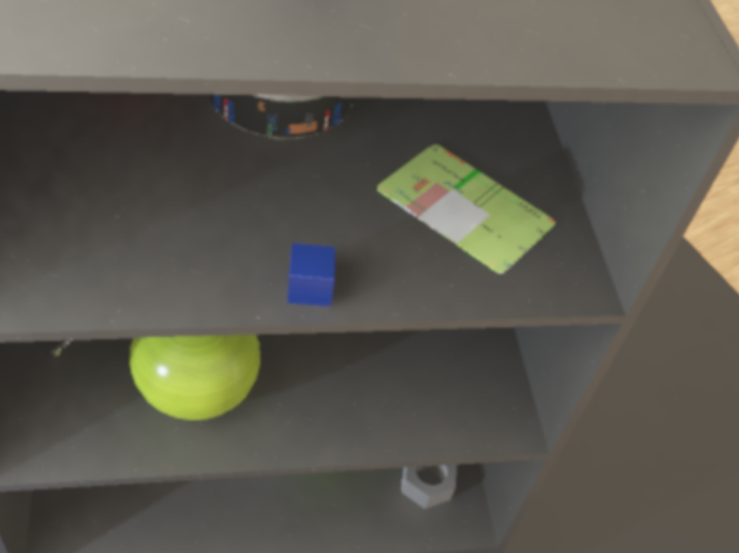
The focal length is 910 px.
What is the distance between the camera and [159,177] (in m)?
0.49

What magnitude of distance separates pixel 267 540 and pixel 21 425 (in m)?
0.21

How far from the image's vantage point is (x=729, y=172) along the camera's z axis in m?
2.40

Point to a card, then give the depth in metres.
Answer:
(468,208), 0.500 metres

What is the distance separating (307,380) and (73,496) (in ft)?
0.71

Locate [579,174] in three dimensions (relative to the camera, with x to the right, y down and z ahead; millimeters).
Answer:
(120, -58, 521)

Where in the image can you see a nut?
(427, 491)

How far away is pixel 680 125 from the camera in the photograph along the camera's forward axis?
0.41m

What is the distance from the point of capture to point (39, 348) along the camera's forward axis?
0.58 metres

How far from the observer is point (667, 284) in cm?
108.8

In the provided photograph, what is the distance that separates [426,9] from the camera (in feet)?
1.20

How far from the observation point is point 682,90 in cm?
35.2

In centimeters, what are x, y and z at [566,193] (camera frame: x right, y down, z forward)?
(11.2, -4.7, 51.9)

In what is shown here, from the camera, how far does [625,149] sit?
0.46m

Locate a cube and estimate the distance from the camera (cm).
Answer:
[311,275], 42.9 cm

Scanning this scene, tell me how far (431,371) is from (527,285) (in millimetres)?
151
